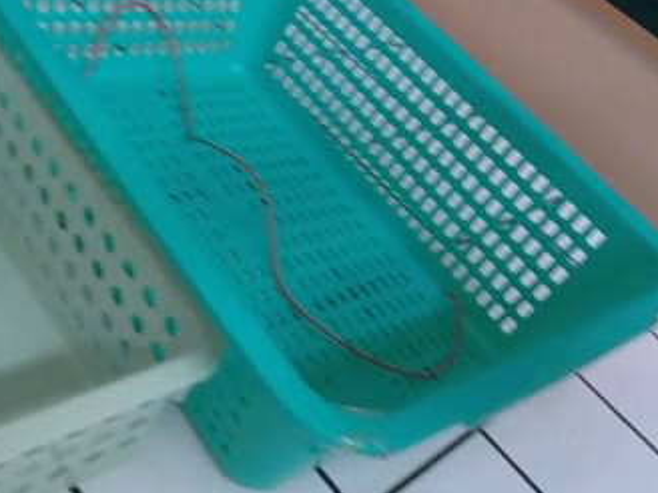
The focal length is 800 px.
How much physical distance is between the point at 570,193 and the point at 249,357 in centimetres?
25.2

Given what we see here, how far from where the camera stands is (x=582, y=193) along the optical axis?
0.428 m

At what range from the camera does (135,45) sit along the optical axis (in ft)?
1.619

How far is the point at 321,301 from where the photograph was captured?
42.7 centimetres

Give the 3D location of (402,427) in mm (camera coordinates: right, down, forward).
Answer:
(23, 57, 246)

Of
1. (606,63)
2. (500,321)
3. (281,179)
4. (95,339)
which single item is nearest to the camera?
(95,339)

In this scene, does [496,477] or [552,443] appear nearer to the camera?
[496,477]

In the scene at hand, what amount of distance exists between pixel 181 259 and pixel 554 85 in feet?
1.765

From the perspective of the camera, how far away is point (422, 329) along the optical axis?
1.455 feet

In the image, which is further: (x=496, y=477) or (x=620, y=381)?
(x=620, y=381)

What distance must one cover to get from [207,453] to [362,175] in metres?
0.235

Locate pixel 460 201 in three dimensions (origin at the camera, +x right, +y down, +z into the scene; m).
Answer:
(0.076, -0.026, 0.471)

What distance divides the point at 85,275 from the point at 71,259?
0.036 feet

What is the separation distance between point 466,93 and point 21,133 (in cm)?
25.2

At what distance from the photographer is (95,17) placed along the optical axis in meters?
0.466

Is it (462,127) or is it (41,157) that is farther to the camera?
(462,127)

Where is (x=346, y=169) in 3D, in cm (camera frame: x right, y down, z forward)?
(1.0, -4.9, 51.7)

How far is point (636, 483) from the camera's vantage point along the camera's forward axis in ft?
1.425

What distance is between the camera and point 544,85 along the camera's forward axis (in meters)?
0.721

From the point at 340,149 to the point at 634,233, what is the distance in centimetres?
19.3

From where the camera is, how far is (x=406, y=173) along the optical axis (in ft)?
1.616

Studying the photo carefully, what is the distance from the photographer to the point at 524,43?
72.5 cm

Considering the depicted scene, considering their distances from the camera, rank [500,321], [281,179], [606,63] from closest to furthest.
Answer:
1. [500,321]
2. [281,179]
3. [606,63]
